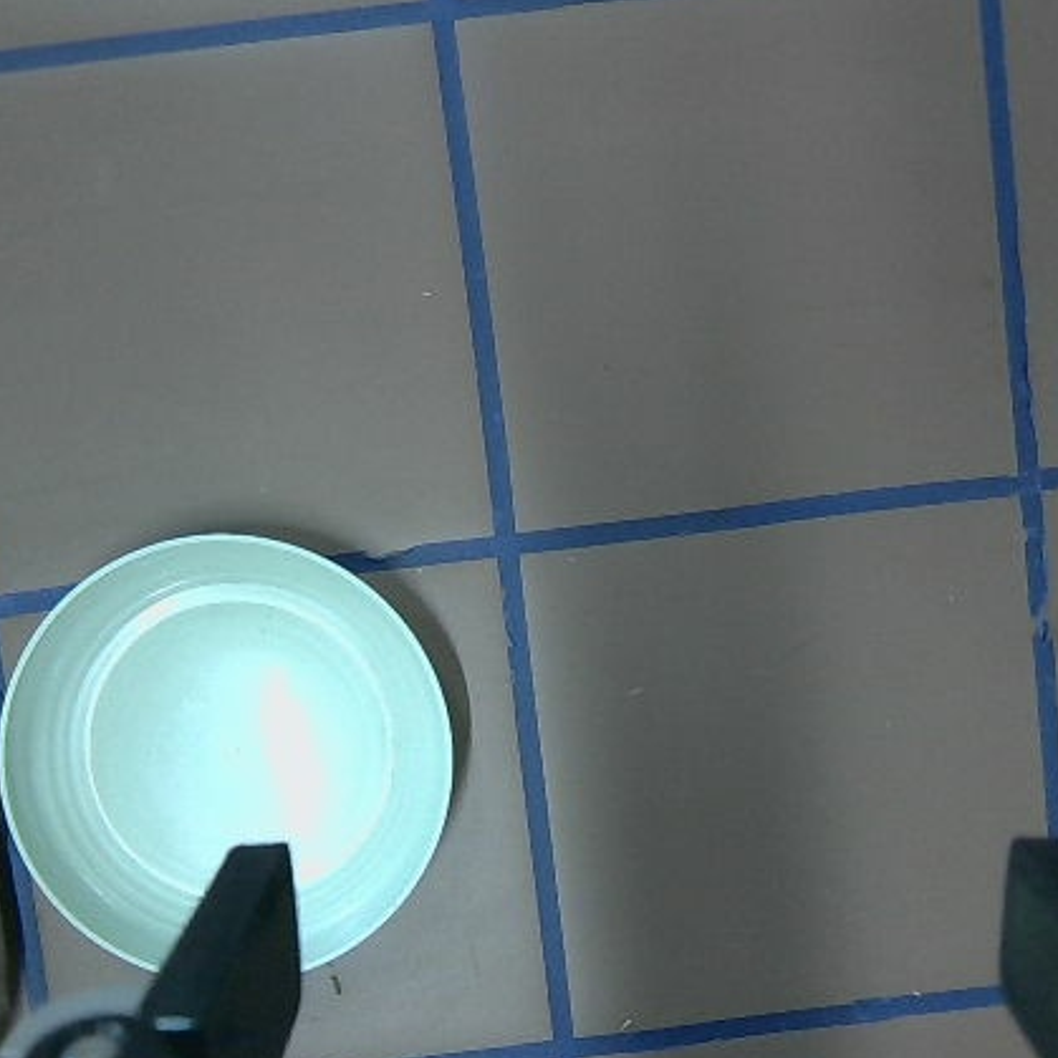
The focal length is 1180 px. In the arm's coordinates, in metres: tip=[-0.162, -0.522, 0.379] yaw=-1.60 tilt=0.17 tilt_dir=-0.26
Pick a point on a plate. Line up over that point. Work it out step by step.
Plate: pixel (220, 693)
Where the gripper would land: (578, 629)
Gap right in the image ≈ -0.159 m
Gap up in the image ≈ -0.026 m
Image right, in the arm's axes = (cos(yaw), sin(yaw)) = (cos(-1.60), sin(-1.60)) = (-0.029, -1.000)
Image up, in the arm's axes = (-sin(yaw), cos(yaw)) = (1.000, -0.029)
Move = gap right × image right + gap up × image up = -0.159 × (-0.029, -1.000) + (-0.026) × (1.000, -0.029) = (-0.021, 0.160) m
New position = tip + move = (-0.162, -0.522) + (-0.021, 0.160) = (-0.183, -0.362) m
Length of the move = √((-0.021)² + 0.160²) = 0.161 m
Lined up before moving (within 0.02 m)? 0.161 ≥ 0.02, so no
